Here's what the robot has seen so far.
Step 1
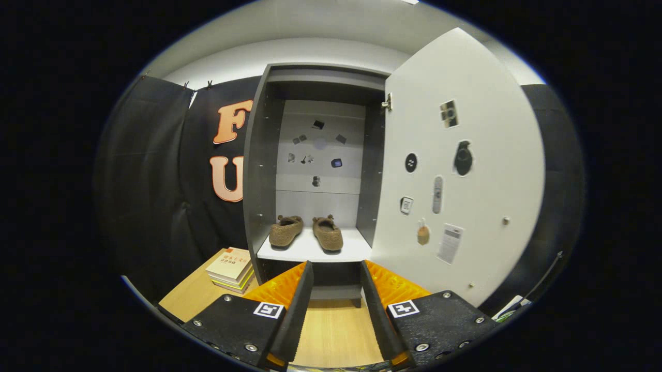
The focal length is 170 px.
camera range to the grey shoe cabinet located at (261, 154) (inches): 17.0
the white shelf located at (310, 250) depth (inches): 18.3
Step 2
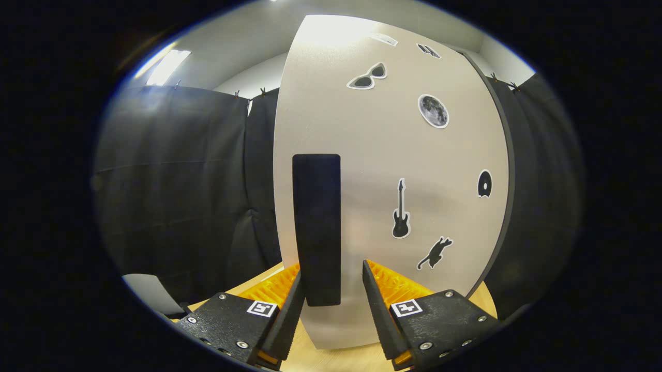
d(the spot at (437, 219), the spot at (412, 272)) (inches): 3.0
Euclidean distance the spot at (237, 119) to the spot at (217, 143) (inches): 9.7
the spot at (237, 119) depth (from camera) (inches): 35.0
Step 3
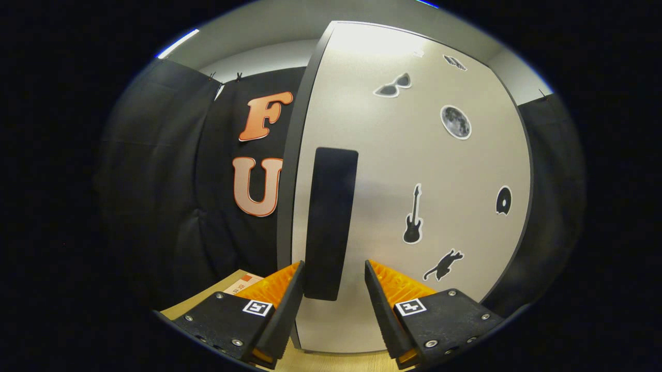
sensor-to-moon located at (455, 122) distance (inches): 5.3
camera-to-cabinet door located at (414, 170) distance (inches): 5.5
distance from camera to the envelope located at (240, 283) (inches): 16.5
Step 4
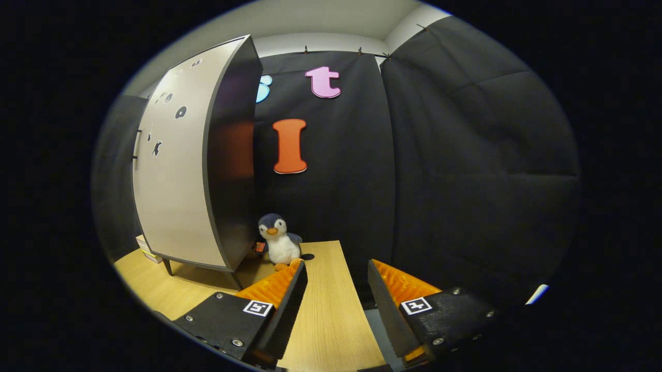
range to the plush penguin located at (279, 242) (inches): 20.8
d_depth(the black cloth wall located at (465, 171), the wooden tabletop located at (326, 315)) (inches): 9.5
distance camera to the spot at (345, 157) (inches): 32.9
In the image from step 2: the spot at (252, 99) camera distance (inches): 36.5
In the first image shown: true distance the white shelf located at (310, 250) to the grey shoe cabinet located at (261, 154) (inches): 13.5
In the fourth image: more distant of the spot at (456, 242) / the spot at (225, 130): spot at (456, 242)
